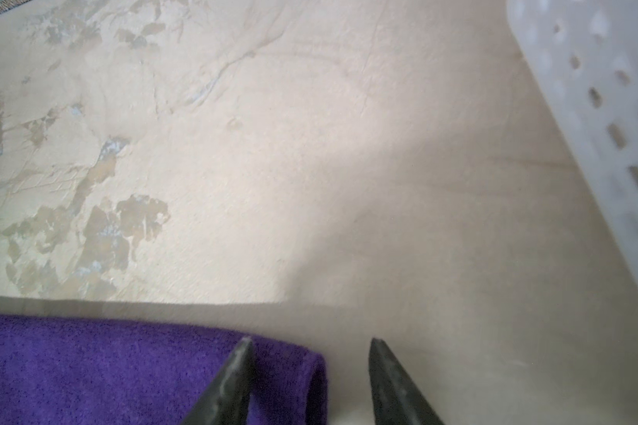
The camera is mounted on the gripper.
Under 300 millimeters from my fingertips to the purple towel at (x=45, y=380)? Yes.
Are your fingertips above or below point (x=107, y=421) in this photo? The fingertips appear above point (x=107, y=421) in the photo.
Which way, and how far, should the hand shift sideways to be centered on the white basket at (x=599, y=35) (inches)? My estimate is 2.7 inches right.
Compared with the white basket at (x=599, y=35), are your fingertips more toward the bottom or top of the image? The fingertips are nearer the bottom of the image than the white basket at (x=599, y=35).
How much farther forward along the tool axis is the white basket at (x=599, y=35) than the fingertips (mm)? Estimated 9 millimeters.
